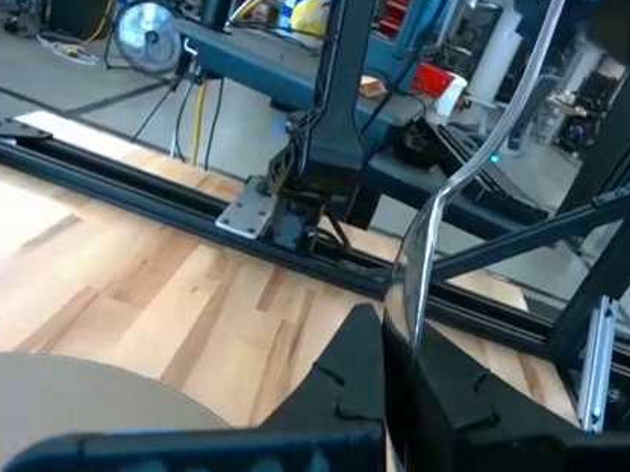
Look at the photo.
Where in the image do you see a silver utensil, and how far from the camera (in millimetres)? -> (423, 248), 89 mm
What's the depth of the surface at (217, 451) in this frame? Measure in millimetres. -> I'd estimate 36 mm.
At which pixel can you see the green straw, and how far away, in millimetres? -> I don't see the green straw anywhere in the frame.
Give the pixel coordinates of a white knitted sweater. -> I don't see the white knitted sweater anywhere in the frame.
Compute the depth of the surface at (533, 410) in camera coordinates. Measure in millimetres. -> 62 mm from the camera.
